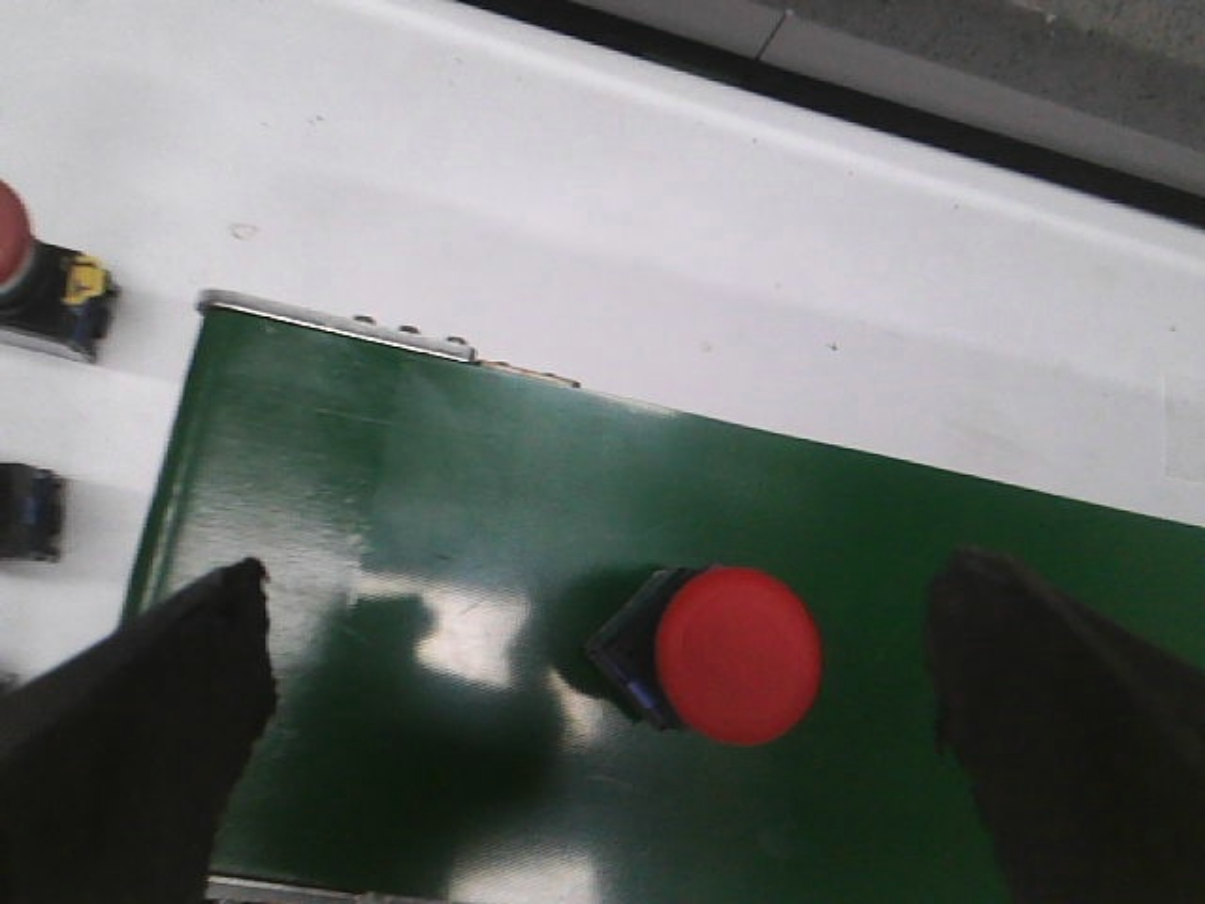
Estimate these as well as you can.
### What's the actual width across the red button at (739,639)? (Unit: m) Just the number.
0.034

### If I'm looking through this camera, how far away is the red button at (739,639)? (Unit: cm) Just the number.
18.7

